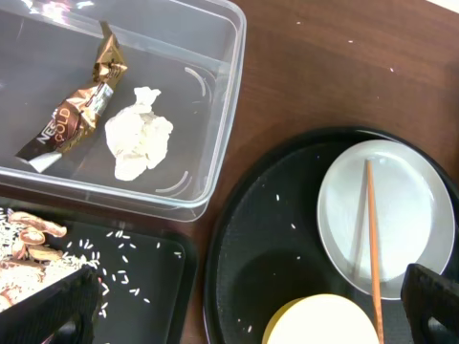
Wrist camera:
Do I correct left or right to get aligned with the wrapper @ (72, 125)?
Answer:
left
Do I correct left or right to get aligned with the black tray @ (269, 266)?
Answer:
right
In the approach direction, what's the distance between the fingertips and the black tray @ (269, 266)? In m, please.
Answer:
0.189 m
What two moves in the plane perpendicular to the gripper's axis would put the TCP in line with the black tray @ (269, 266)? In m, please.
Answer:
0.017 m to the right; 0.169 m down
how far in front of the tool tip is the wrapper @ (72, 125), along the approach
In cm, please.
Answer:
21.0 cm
